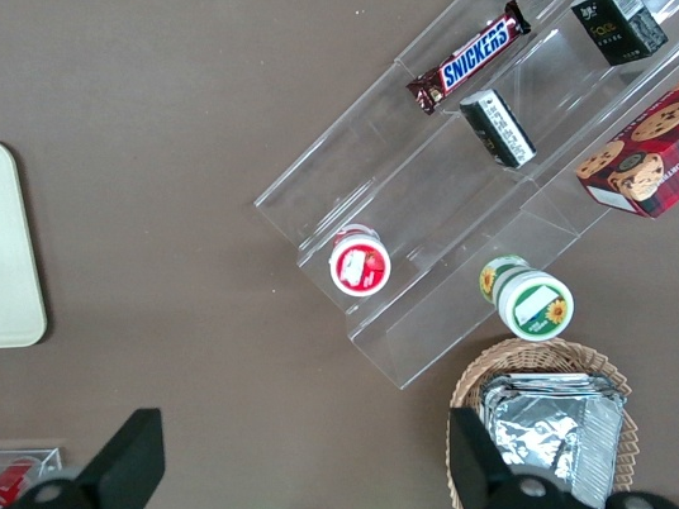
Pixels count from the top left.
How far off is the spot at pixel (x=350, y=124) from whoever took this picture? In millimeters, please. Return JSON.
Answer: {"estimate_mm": 561}
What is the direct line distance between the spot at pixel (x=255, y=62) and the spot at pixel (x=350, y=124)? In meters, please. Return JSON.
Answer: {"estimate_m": 0.123}
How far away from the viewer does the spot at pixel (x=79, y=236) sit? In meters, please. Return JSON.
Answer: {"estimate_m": 0.594}
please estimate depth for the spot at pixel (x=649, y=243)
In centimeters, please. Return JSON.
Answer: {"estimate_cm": 59.7}
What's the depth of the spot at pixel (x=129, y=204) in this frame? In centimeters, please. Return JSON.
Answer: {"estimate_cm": 58.4}
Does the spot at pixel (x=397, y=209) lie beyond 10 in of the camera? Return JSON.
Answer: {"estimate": true}
